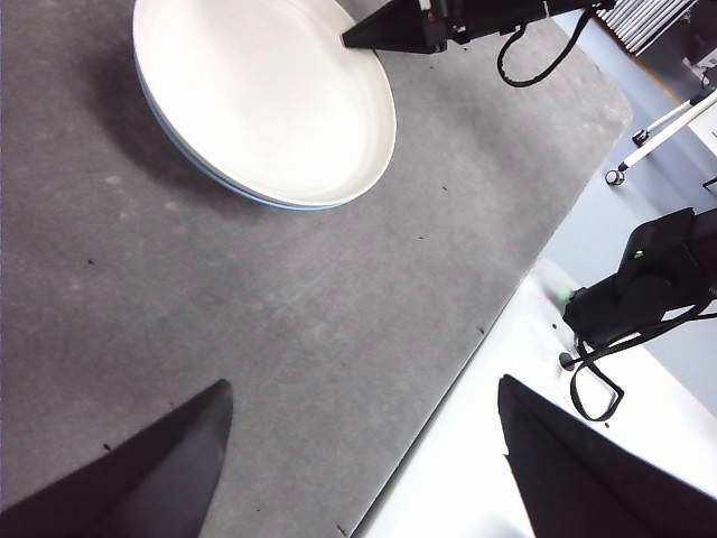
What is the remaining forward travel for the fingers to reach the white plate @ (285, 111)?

341 mm more.

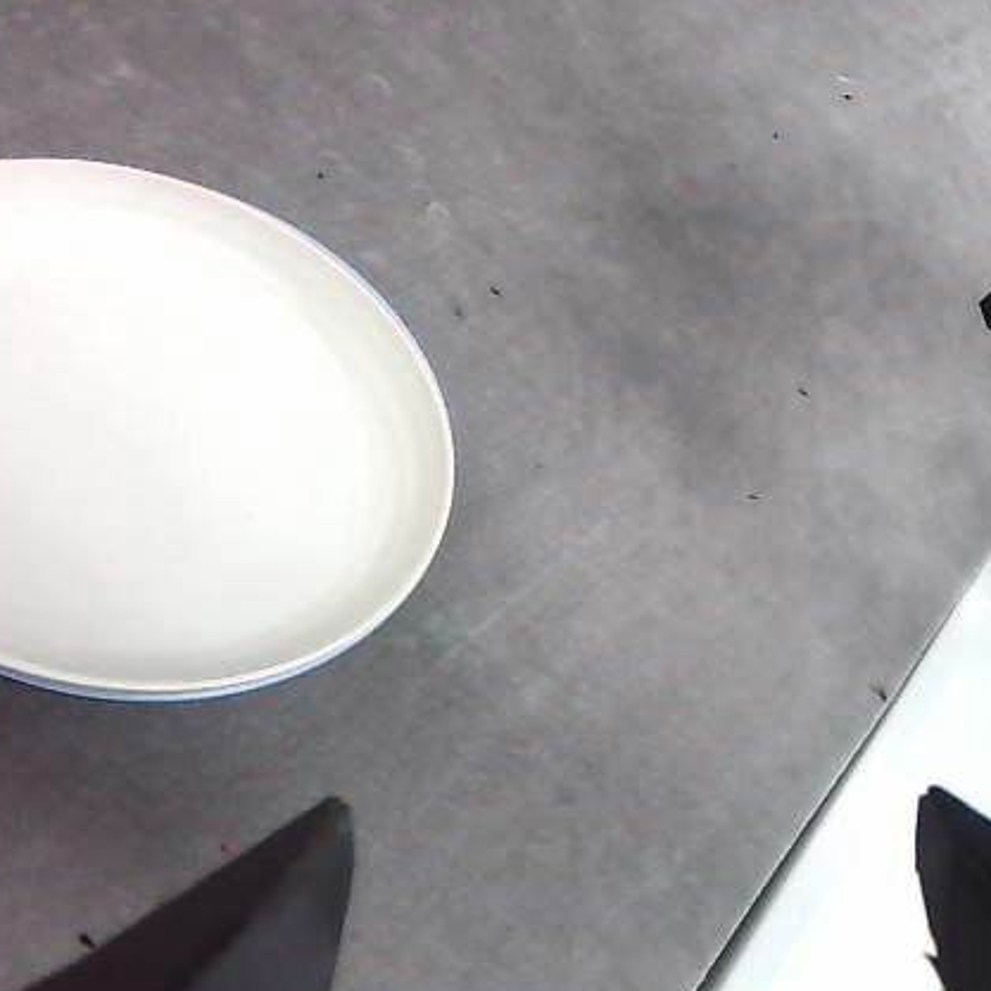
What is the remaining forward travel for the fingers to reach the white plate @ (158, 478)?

243 mm more.

